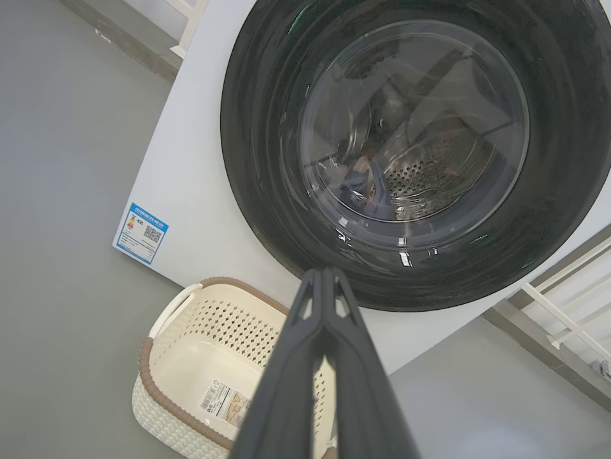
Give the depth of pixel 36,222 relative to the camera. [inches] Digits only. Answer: 21.4
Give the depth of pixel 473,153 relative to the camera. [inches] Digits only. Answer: 15.7
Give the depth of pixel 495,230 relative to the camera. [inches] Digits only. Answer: 15.7
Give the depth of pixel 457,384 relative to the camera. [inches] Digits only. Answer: 35.6
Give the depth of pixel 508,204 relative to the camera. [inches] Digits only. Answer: 15.1
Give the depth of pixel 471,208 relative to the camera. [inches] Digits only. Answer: 16.8
